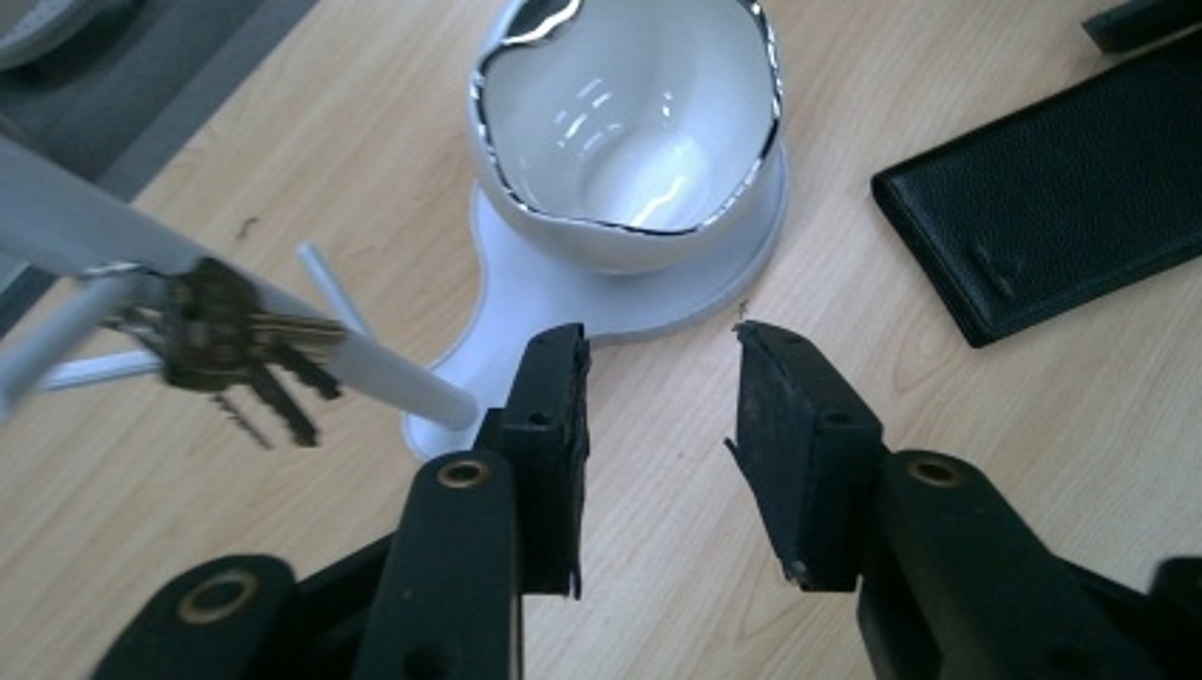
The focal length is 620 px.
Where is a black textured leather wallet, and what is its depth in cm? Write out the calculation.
Position in the image: (1044, 211)
Edges: (1034, 106), (1115, 287)
Span in the image = √((1115 − 1034)² + (287 − 106)²) = 198 px
Real span ≈ 9.2 cm
Distance from the camera = focal length × real span / span in the image = 620 × 9.2 / 198 = 28.8 cm
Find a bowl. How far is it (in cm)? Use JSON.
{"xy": [625, 106], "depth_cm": 32.0}
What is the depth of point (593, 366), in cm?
30.8
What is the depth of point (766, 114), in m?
0.259
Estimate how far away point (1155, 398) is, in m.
0.251
